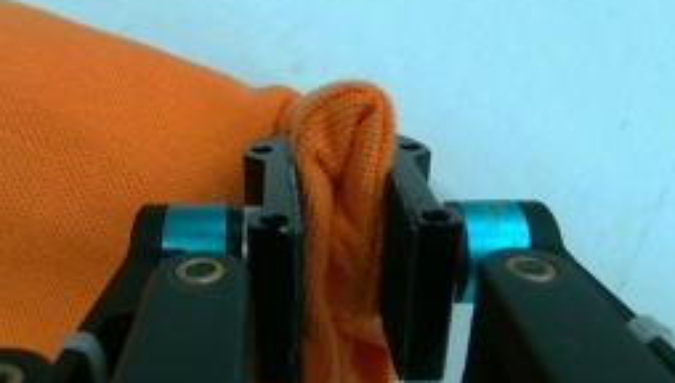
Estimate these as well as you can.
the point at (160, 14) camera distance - 13.7 centimeters
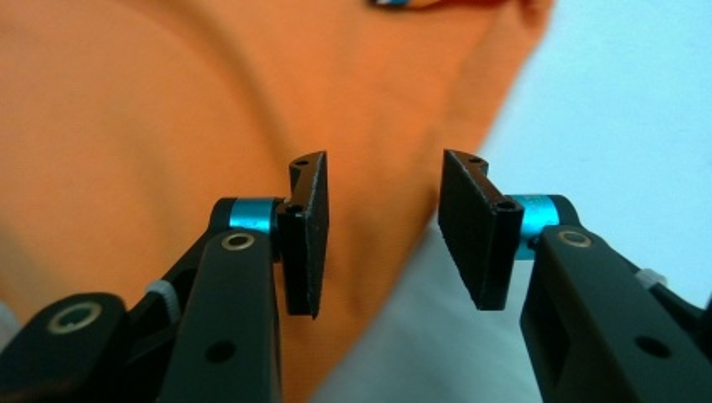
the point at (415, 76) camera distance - 13.5 centimeters
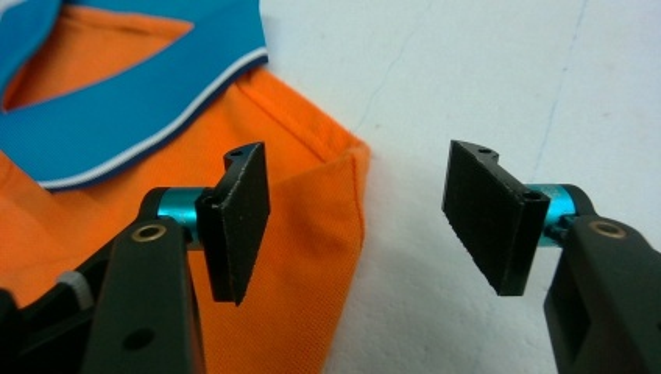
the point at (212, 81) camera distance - 16.3 centimeters
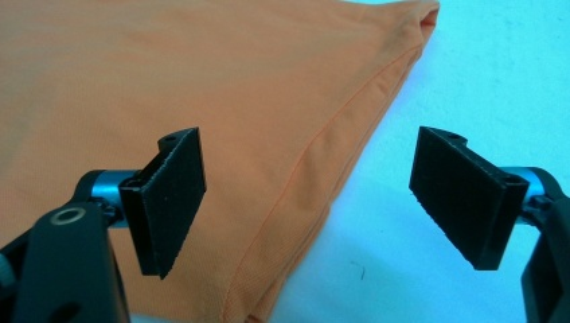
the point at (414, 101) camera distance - 19.1 centimeters
